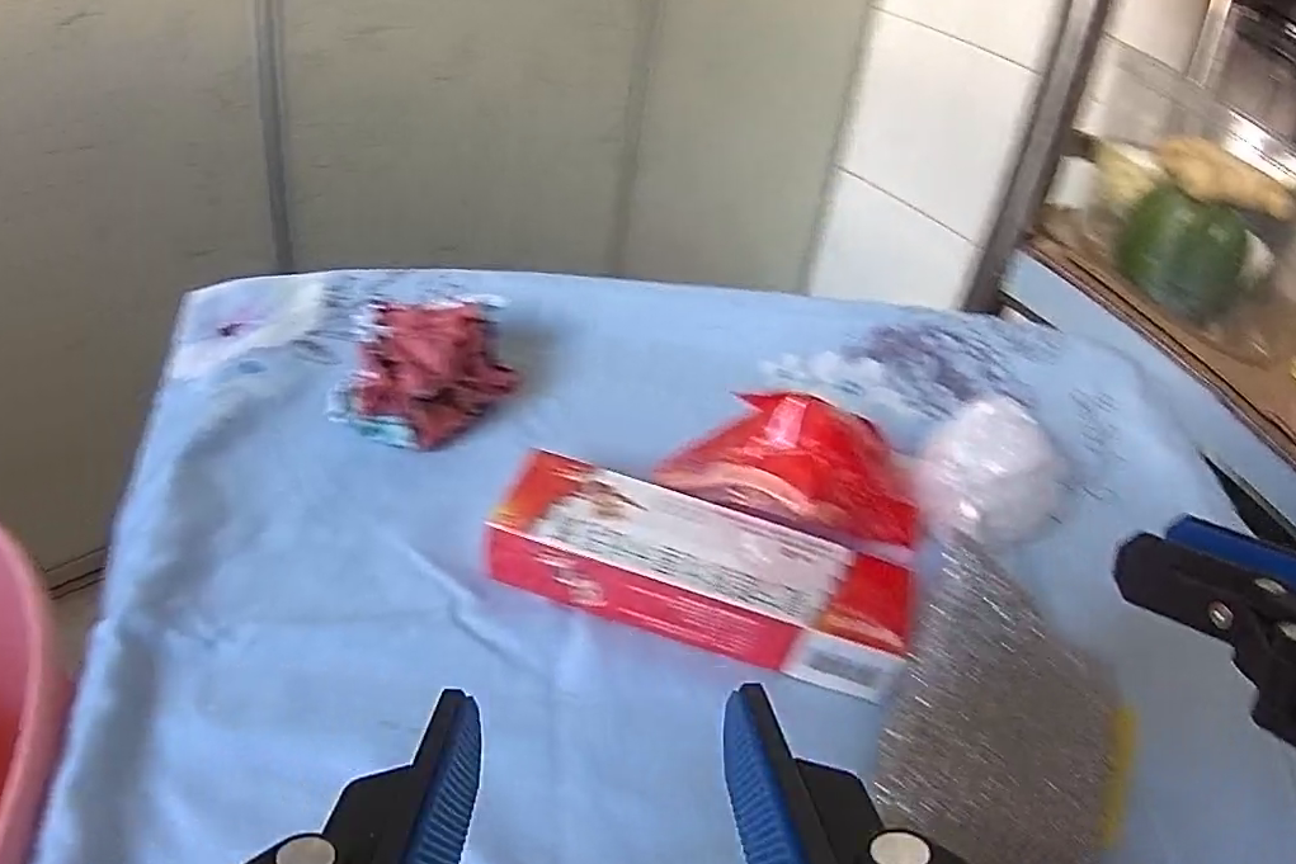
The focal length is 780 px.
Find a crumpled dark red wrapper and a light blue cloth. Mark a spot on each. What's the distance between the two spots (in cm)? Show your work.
Crumpled dark red wrapper: at (430, 368), depth ≈ 27.3 cm
Light blue cloth: at (310, 567), depth ≈ 24.9 cm
Offset in the image plane ≈ 7.9 cm
Depth offset = 27.3 - 24.9 = 2.4 cm
Distance = √(offset in the image plane² + depth offset²) = √(7.9² + 2.4²) = 8.3 cm
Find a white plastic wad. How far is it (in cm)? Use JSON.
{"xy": [994, 464], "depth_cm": 26.5}
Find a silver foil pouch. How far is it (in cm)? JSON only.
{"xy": [994, 770], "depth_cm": 20.3}
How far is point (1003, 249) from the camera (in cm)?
47.8
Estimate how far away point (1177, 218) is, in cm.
36.8
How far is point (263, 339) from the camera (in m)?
0.318
